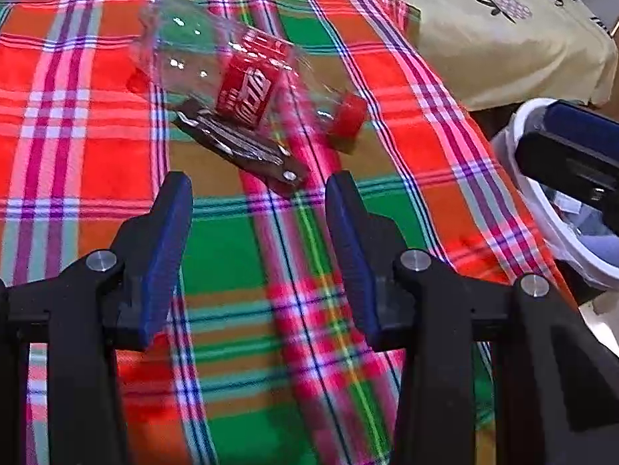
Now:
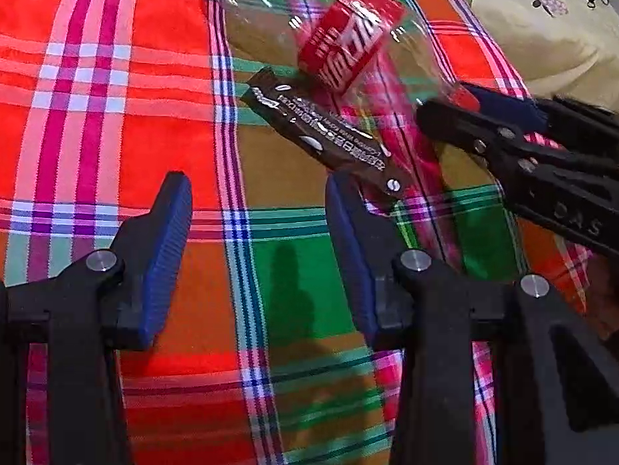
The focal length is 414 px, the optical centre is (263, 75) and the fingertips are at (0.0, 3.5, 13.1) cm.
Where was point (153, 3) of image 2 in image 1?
[107, 56]
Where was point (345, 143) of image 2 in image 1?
[252, 148]
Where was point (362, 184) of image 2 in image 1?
[268, 179]
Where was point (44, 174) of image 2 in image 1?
[30, 180]
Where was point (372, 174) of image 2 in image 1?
[274, 170]
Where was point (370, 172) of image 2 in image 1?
[273, 169]
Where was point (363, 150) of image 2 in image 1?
[265, 152]
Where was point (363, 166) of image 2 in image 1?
[266, 164]
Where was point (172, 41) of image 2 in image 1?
[121, 84]
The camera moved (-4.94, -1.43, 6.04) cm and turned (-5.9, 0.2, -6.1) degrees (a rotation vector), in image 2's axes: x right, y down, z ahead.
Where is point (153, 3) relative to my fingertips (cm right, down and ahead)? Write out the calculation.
Same point in image 1: (107, 56)
Lens distortion: too large to triangulate
Estimated depth ≈ 21.8 cm
Right of the camera ≈ -6.0 cm
Down from the camera ≈ -3.9 cm
From the fingertips = (right, down, depth) - fingertips = (-6.0, -3.9, 21.8) - (0.0, 3.5, 13.1) = (-6.0, -7.4, 8.7) cm
If I closed now, would that point be between the fingertips? no
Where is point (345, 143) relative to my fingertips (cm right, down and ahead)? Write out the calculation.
Same point in image 1: (252, 148)
Lens distortion: small
Without the rotation = (252, 148) rotated by (5.9, -0.2, 6.1) degrees = (245, 103)
Parallax in x = 245 - 345 = -100 px
Pixels from centre = 245 - 263 = -18 px
Depth = (focal length * move right - pixels from centre * move ahead) / parallax = (414 * (-4.94) - (-18) * 6.04) / (-100) = (-2045.16 - (-108.72)) / (-100) = -1936.44 / (-100) = 19.4 cm
Right of the camera ≈ 4.0 cm
Down from the camera ≈ 3.3 cm
From the fingertips = (right, down, depth) - fingertips = (4.0, 3.3, 19.4) - (0.0, 3.5, 13.1) = (4.0, -0.2, 6.3) cm
If I closed now, would that point be between the fingertips? no
